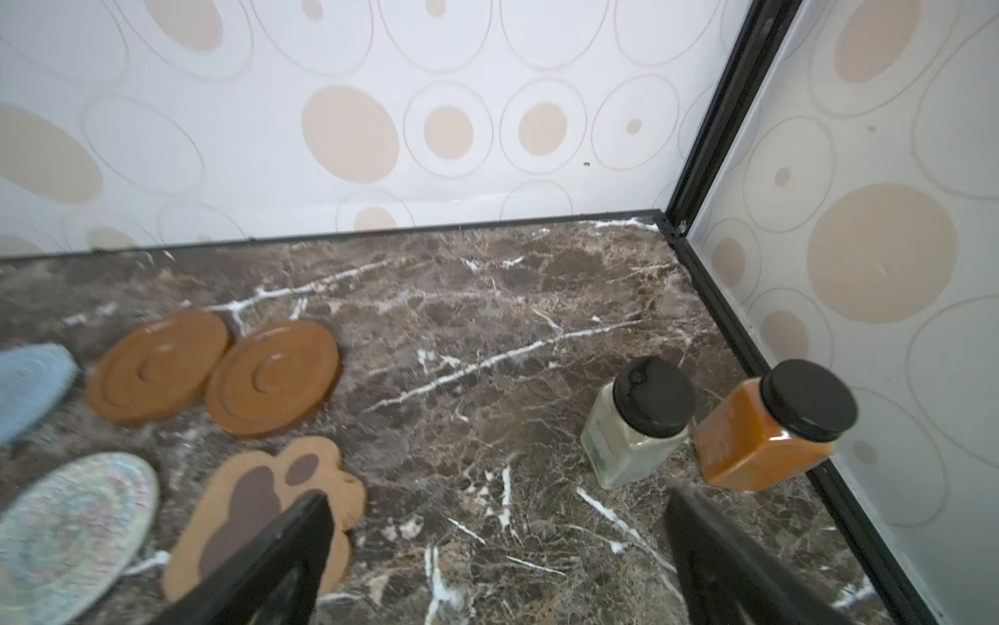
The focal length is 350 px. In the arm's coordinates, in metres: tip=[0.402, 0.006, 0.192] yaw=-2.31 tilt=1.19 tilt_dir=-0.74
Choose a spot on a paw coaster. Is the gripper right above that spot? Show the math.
Paw coaster: at (254, 487)
Where the gripper would land: (501, 587)
Offset right in the image ≈ -0.180 m
Offset up in the image ≈ 0.056 m
Image right, in the arm's axes = (cos(yaw), sin(yaw)) = (cos(-2.31), sin(-2.31)) = (-0.674, -0.739)
Image up, in the arm's axes = (-sin(yaw), cos(yaw)) = (0.739, -0.674)
Move = offset right × image right + offset up × image up = -0.180 × (-0.674, -0.739) + 0.056 × (0.739, -0.674) = (0.163, 0.095) m
Goal = tip + move = (0.402, 0.006) + (0.163, 0.095) = (0.565, 0.101) m
Distance to move = √(0.163² + 0.095²) = 0.189 m
Lined up (within 0.02 m)? 0.189 ≥ 0.02, so no
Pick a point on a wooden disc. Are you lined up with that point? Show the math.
Wooden disc: at (151, 376)
Where the gripper would land: (501, 587)
Offset right in the image ≈ -0.314 m
Offset up in the image ≈ 0.147 m
Image right, in the arm's axes = (cos(yaw), sin(yaw)) = (cos(-2.31), sin(-2.31)) = (-0.674, -0.739)
Image up, in the arm's axes = (-sin(yaw), cos(yaw)) = (0.739, -0.674)
Move = offset right × image right + offset up × image up = -0.314 × (-0.674, -0.739) + 0.147 × (0.739, -0.674) = (0.320, 0.133) m
Goal = tip + move = (0.402, 0.006) + (0.320, 0.133) = (0.722, 0.139) m
Distance to move = √(0.320² + 0.133²) = 0.347 m
Lined up (within 0.02 m)? 0.347 ≥ 0.02, so no
